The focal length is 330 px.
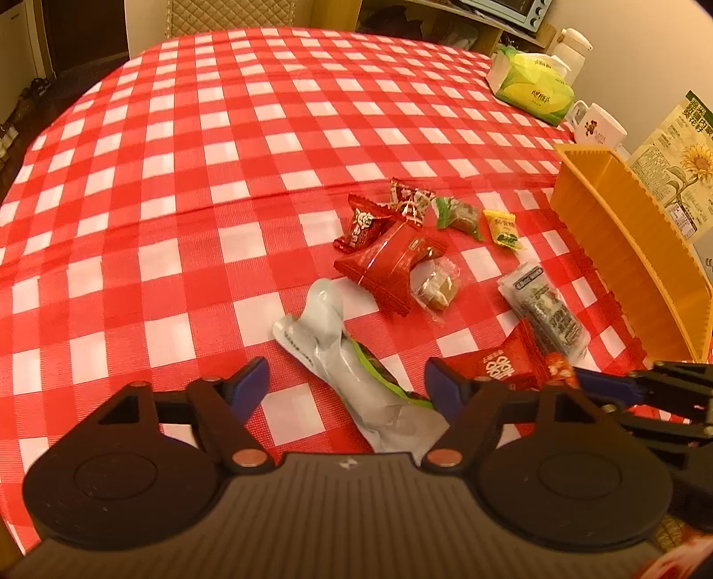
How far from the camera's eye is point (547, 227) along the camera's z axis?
28.9cm

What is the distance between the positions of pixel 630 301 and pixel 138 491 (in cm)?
37.7

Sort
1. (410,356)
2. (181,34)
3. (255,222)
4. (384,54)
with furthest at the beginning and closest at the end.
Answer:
(181,34), (384,54), (255,222), (410,356)

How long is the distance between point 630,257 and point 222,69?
0.50m

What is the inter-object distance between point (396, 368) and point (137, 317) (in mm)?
156

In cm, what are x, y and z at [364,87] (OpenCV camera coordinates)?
(2.0, -24.1, 36.1)

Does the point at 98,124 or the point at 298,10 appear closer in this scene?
the point at 98,124

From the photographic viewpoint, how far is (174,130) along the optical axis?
0.848ft

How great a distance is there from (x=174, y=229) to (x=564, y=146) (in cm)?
36.3

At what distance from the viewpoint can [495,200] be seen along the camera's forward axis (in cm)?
28.8

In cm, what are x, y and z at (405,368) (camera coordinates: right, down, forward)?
(3.3, 5.0, 18.8)

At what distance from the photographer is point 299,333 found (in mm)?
169

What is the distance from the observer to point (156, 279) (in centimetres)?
18.1

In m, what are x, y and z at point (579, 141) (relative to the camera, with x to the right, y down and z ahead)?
(0.408, -0.248, 0.445)

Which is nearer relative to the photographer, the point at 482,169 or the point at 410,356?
the point at 410,356

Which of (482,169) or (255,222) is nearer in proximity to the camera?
(255,222)

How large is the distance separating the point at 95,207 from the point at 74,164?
8.2 centimetres

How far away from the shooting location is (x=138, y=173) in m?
0.22

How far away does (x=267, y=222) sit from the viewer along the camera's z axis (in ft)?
0.72

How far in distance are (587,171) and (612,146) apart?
0.19 m

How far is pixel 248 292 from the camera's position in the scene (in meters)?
0.19

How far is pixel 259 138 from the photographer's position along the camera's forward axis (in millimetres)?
269

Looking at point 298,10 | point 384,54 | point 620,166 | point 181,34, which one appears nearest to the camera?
point 620,166
